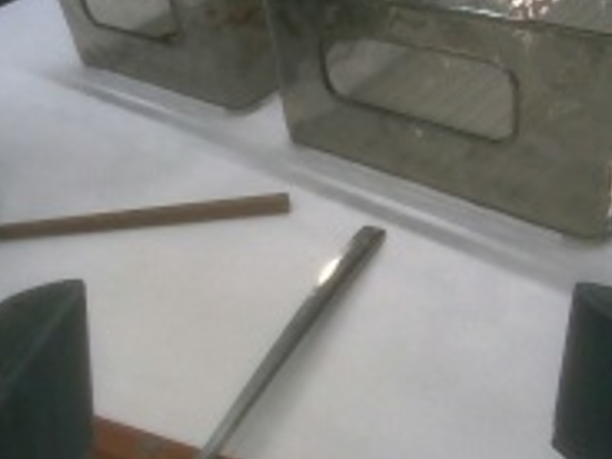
Next, the distance between the spot at pixel [227, 111] and the spoon at [217, 444]. Answer in centimeters.
21.0 centimeters
Depth estimate for the spoon at [217, 444], please. Answer in centimeters.
19.8 centimeters
Could you figure out which of the spot at pixel [177, 357] and the spot at pixel [227, 111] is farther away?
The spot at pixel [227, 111]
If you measured from the camera, how much farther would the spot at pixel [134, 8] be than the spot at pixel [244, 310]? Answer in centimeters.
12.0 centimeters
Camera distance of the spot at pixel [520, 184]? Answer in centimeters.
25.8 centimeters
